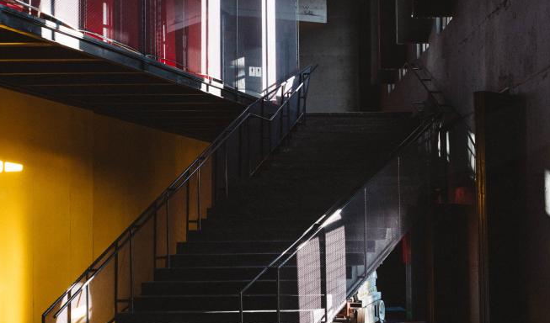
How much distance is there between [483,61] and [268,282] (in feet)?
14.5

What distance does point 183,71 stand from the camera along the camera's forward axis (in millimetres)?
10573

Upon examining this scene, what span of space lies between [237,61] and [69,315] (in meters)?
6.07

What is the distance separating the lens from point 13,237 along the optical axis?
34.5 feet

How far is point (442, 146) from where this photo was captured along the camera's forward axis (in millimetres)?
11966

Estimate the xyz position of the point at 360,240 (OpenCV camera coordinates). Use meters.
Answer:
(1.01, 0.93, 9.79)

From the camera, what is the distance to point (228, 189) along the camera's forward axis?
1139 cm

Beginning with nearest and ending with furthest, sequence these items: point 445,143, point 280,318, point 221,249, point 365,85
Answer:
1. point 280,318
2. point 221,249
3. point 445,143
4. point 365,85

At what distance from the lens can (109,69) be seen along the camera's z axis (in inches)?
369

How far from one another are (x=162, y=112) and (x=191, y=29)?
2443mm

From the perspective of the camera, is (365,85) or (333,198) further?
(365,85)

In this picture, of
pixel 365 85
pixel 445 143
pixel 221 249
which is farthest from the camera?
pixel 365 85

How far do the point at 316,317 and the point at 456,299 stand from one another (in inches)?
198

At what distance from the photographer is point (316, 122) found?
47.5ft

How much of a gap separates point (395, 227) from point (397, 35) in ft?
19.4

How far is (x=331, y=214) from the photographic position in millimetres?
9271

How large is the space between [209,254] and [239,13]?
4.97 meters

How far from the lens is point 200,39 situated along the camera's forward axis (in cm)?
1160

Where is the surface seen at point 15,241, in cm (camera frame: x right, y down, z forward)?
(-331, 103, 1056)

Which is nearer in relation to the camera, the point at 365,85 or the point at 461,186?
the point at 461,186

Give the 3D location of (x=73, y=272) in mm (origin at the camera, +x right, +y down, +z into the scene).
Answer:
(-2904, 1598, 11949)

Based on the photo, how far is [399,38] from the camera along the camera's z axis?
50.8 ft

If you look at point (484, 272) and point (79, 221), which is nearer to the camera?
point (484, 272)
